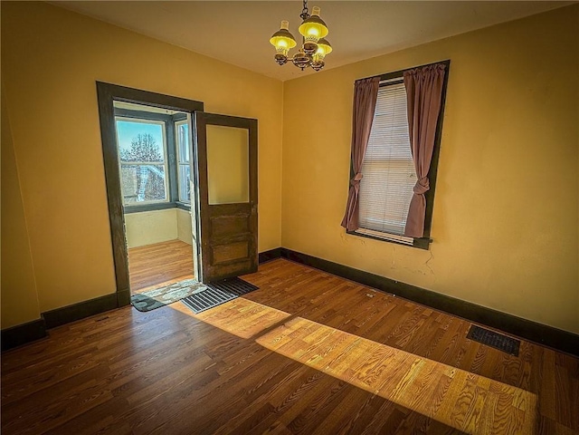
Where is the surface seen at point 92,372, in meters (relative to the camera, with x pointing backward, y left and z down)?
(-1.98, 1.42, 1.12)

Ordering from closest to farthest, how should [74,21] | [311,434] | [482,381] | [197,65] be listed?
[311,434] → [482,381] → [74,21] → [197,65]

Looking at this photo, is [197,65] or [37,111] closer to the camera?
[37,111]

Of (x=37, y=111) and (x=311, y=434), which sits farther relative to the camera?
(x=37, y=111)

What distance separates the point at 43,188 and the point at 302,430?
107 inches

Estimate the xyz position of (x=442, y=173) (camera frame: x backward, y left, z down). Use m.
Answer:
(-2.77, -1.55, -0.44)

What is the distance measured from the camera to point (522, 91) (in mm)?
2305

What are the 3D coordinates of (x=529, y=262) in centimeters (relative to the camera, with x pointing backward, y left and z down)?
(-241, -210, 39)

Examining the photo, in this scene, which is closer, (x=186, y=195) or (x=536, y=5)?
(x=536, y=5)

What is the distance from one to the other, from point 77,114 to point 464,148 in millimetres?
3557

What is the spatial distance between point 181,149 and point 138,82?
96.5 inches

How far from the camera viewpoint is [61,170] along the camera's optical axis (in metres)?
2.41

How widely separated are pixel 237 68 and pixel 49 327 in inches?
135

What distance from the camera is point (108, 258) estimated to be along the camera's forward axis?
2.76 meters

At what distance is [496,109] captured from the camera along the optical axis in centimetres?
243

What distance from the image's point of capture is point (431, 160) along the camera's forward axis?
2801mm

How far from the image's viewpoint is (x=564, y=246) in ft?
7.35

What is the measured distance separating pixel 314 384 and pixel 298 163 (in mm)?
2909

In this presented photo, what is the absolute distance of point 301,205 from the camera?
13.6 feet

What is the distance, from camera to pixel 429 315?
2838mm

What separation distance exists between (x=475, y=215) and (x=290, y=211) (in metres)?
2.43

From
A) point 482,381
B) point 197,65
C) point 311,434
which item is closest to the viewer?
point 311,434

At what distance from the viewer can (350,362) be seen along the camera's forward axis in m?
2.14
